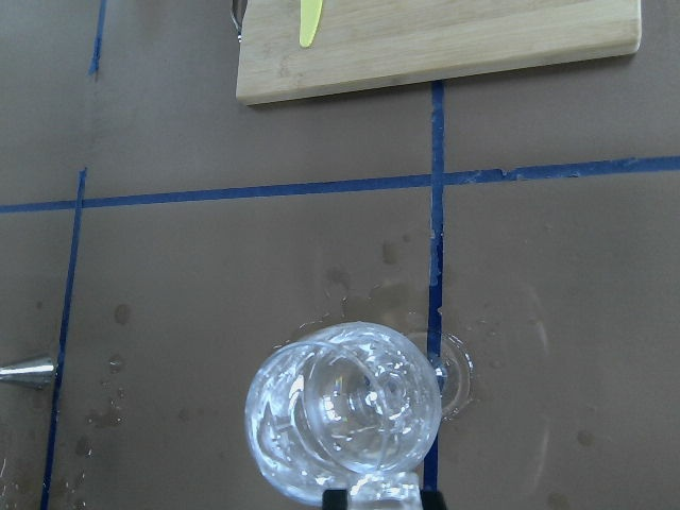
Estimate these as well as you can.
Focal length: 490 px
**Question:** The surface at (478,74) is it farther from camera than the surface at (61,482)?
[1] No
[2] Yes
**Answer:** 1

**Question:** When you look at this picture and think about how far things are from the camera, which would you say is nearer, the surface at (598,18) or the surface at (250,20)?
[1] the surface at (250,20)
[2] the surface at (598,18)
**Answer:** 2

**Question:** Say the depth of the surface at (660,211).
[1] 50.8 cm
[2] 32.9 cm
**Answer:** 2

**Question:** I'm wondering how far the surface at (478,74) is from the surface at (660,211).
[1] 9.9 cm
[2] 47.5 cm
[3] 28.2 cm
[4] 16.7 cm
**Answer:** 4

